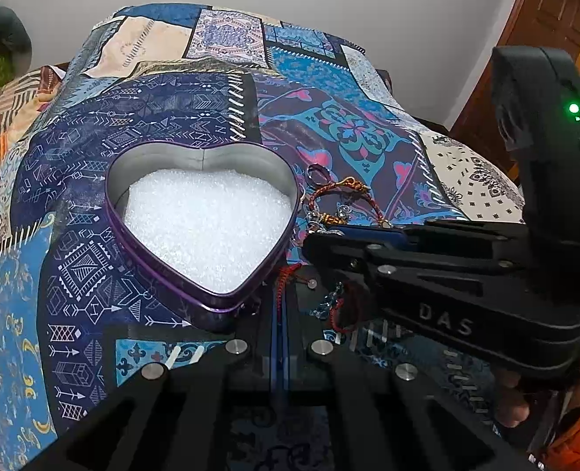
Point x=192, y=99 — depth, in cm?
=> ~20.6 centimeters
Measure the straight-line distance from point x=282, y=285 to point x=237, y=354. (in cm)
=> ~4.7 centimeters
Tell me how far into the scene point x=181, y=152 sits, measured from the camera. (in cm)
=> ~13.9 centimeters
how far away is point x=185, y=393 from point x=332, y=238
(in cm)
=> ~9.8 centimeters
